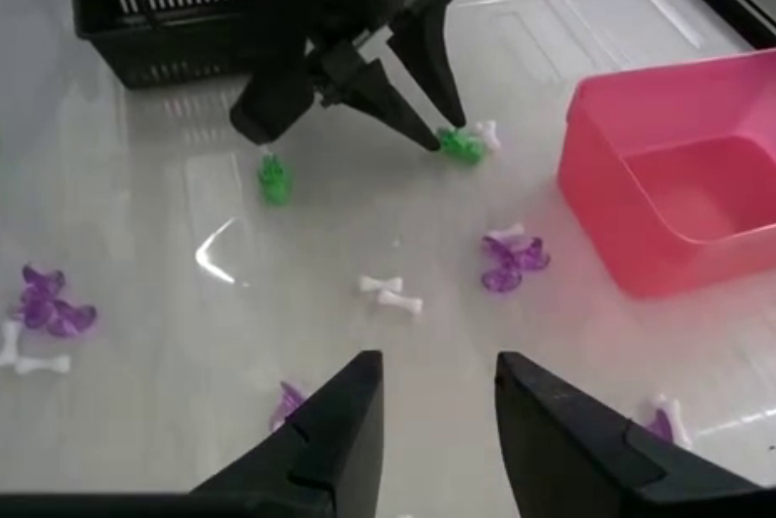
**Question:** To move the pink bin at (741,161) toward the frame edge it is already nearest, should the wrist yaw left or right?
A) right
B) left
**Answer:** B

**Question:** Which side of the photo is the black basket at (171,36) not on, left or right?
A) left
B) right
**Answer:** B

